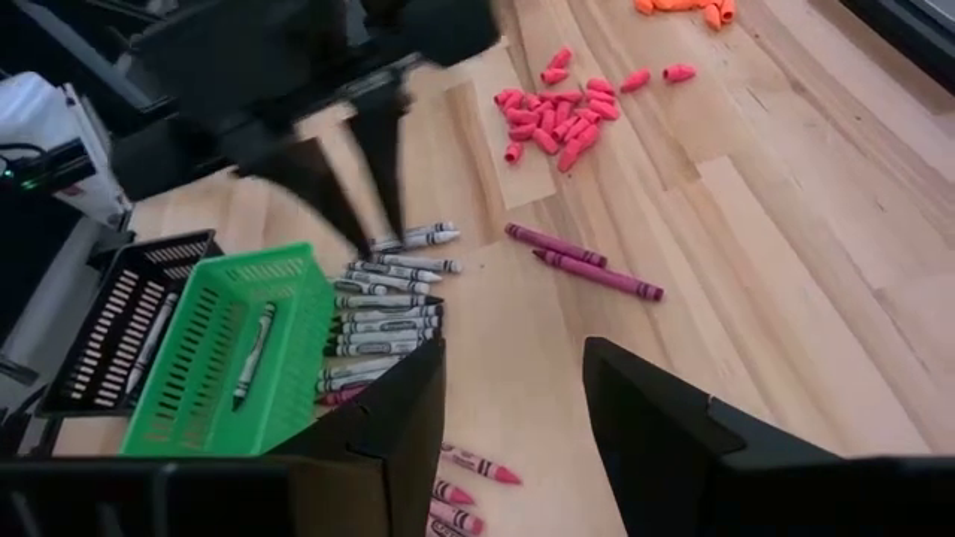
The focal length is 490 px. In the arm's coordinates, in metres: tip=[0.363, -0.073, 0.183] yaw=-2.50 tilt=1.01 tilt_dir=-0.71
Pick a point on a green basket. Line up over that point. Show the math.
Green basket: at (187, 424)
Going straight down, the gripper lands at: (608, 502)
Offset right in the image ≈ -0.288 m
Offset up in the image ≈ 0.063 m
Image right, in the arm's axes = (cos(yaw), sin(yaw)) = (cos(-2.50), sin(-2.50)) = (-0.801, -0.598)
Image up, in the arm's axes = (-sin(yaw), cos(yaw)) = (0.598, -0.801)
Move = offset right × image right + offset up × image up = -0.288 × (-0.801, -0.598) + 0.063 × (0.598, -0.801) = (0.268, 0.122) m
Target = tip + move = (0.363, -0.073) + (0.268, 0.122) = (0.631, 0.049) m
Length of the move = √(0.268² + 0.122²) = 0.294 m
Lined up before moving (within 0.02 m)? 0.294 ≥ 0.02, so no
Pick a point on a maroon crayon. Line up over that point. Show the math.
Maroon crayon: at (515, 230)
Going straight down, the gripper lands at: (608, 502)
Offset right in the image ≈ -0.039 m
Offset up in the image ≈ 0.185 m
Image right, in the arm's axes = (cos(yaw), sin(yaw)) = (cos(-2.50), sin(-2.50)) = (-0.801, -0.598)
Image up, in the arm's axes = (-sin(yaw), cos(yaw)) = (0.598, -0.801)
Move = offset right × image right + offset up × image up = -0.039 × (-0.801, -0.598) + 0.185 × (0.598, -0.801) = (0.142, -0.125) m
Target = tip + move = (0.363, -0.073) + (0.142, -0.125) = (0.505, -0.198) m
Length of the move = √(0.142² + (-0.125)²) = 0.189 m
Lined up before moving (within 0.02 m)? 0.189 ≥ 0.02, so no
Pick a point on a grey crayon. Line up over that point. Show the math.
Grey crayon: at (399, 284)
Going straight down, the gripper lands at: (608, 502)
Offset right in the image ≈ -0.130 m
Offset up in the image ≈ 0.156 m
Image right, in the arm's axes = (cos(yaw), sin(yaw)) = (cos(-2.50), sin(-2.50)) = (-0.801, -0.598)
Image up, in the arm's axes = (-sin(yaw), cos(yaw)) = (0.598, -0.801)
Move = offset right × image right + offset up × image up = -0.130 × (-0.801, -0.598) + 0.156 × (0.598, -0.801) = (0.197, -0.047) m
Target = tip + move = (0.363, -0.073) + (0.197, -0.047) = (0.560, -0.120) m
Length of the move = √(0.197² + (-0.047)²) = 0.203 m
Lined up before moving (within 0.02 m)? 0.203 ≥ 0.02, so no
